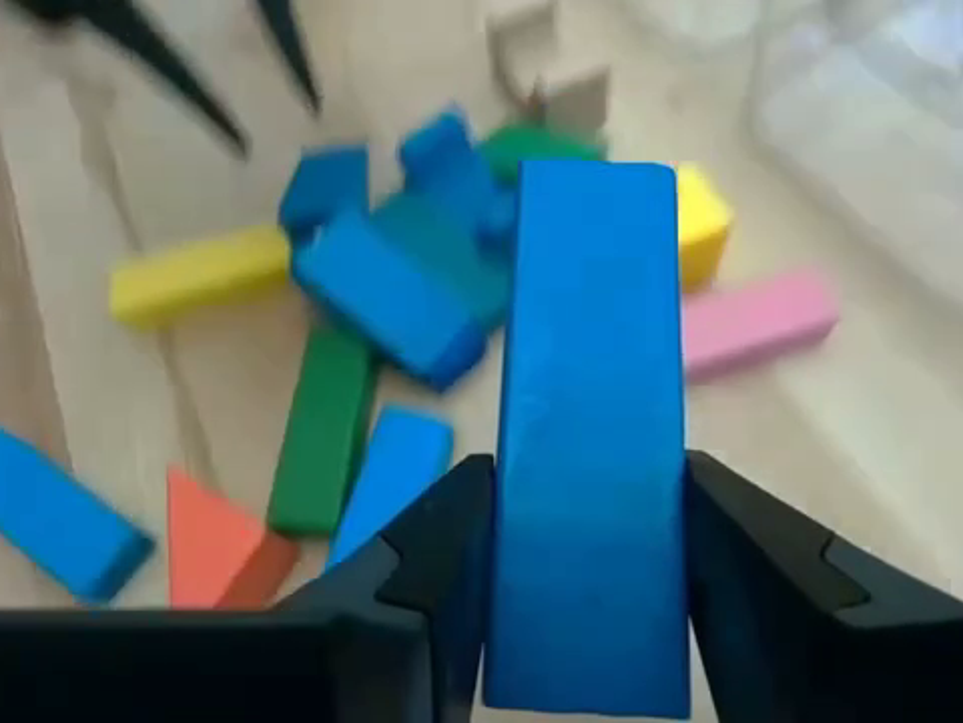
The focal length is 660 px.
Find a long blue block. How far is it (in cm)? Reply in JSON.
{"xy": [586, 643], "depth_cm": 8.7}
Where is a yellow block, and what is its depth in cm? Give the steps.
Position in the image: (225, 268)
Endpoints: (111, 305), (288, 246)
Apparent size = √((288 − 111)² + (305 − 246)²) = 187 px
Real size ≈ 7.1 cm
Distance from the camera = focal length × real size / apparent size = 660 × 7.1 / 187 = 25.1 cm
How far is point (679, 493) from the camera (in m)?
0.095
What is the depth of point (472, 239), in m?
0.250
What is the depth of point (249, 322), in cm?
26.0
